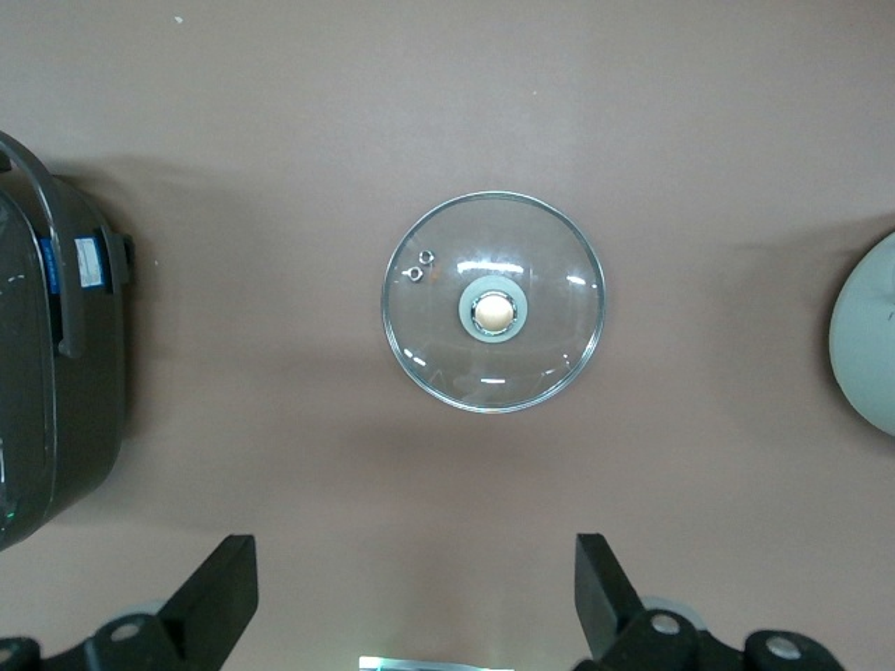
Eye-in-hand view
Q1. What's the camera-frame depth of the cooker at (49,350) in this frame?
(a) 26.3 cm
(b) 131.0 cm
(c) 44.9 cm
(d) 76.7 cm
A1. (c) 44.9 cm

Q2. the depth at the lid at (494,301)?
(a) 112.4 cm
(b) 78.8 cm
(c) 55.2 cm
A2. (c) 55.2 cm

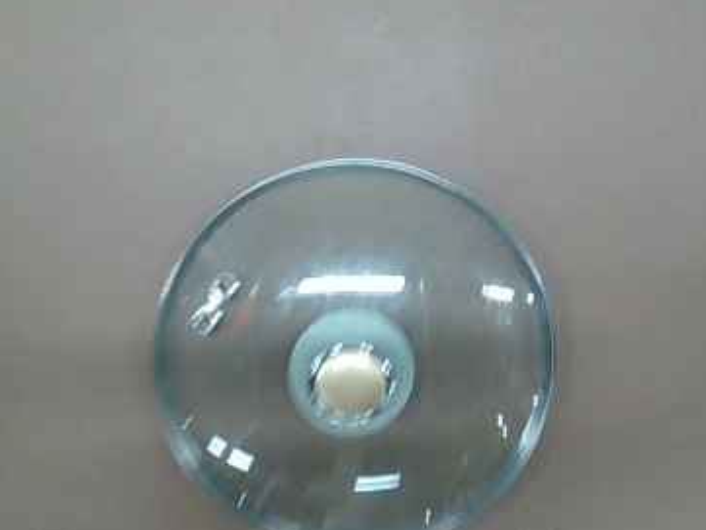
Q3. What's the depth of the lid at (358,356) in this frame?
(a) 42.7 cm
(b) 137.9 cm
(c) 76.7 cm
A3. (a) 42.7 cm

